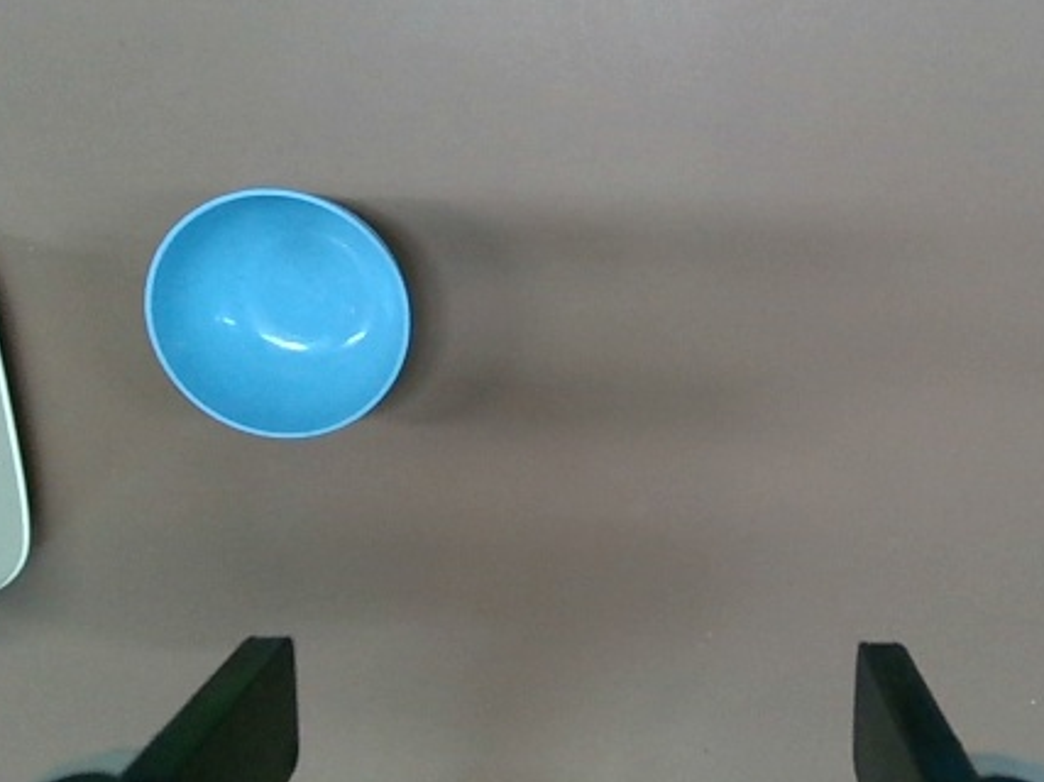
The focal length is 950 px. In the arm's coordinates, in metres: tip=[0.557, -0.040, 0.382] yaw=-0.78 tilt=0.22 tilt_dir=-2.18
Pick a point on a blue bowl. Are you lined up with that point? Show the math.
Blue bowl: pixel (277, 304)
Where the gripper would land: (595, 210)
Offset right in the picture ~ -0.183 m
Offset up in the picture ~ -0.049 m
Picture right, in the arm's axes = (cos(yaw), sin(yaw)) = (cos(-0.78), sin(-0.78)) = (0.711, -0.703)
Picture up, in the arm's axes = (-sin(yaw), cos(yaw)) = (0.703, 0.711)
Move = offset right * picture right + offset up * picture up = -0.183 * (0.711, -0.703) + (-0.049) * (0.703, 0.711) = (-0.165, 0.094) m
Goal = tip + move = (0.557, -0.040) + (-0.165, 0.094) = (0.392, 0.054) m
Length of the move = sqrt((-0.165)**2 + 0.094**2) = 0.190 m
Lined up (within 0.02 m)? 0.190 >= 0.02, so no
